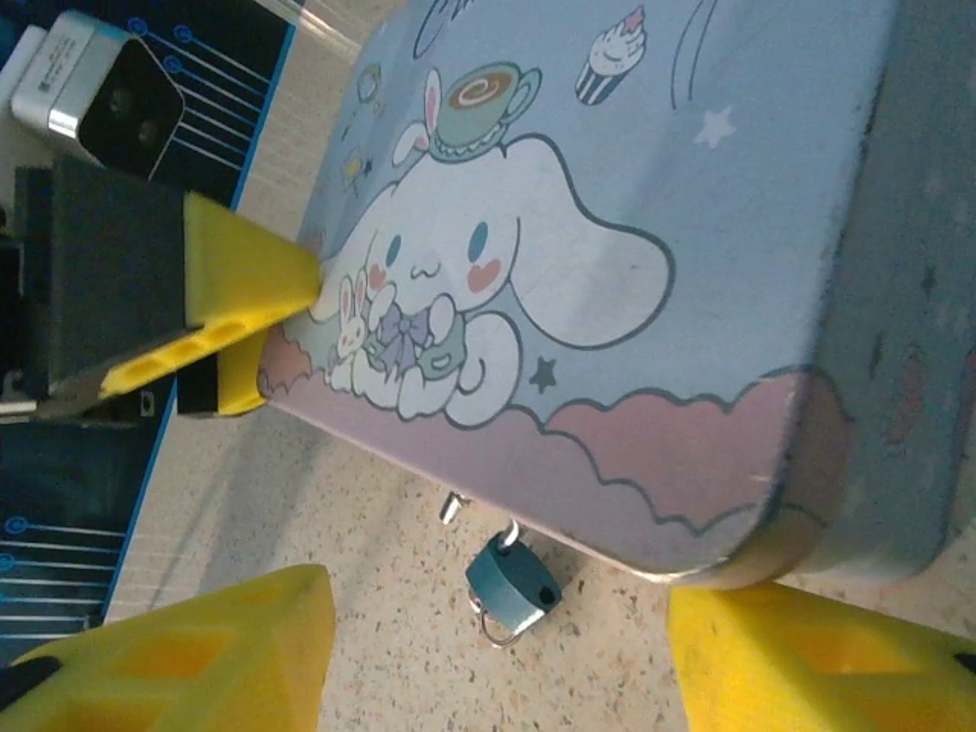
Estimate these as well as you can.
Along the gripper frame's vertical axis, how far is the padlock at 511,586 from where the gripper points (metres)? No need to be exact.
Down 0.05 m.
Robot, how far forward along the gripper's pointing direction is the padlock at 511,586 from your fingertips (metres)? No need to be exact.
Roughly 0.05 m.
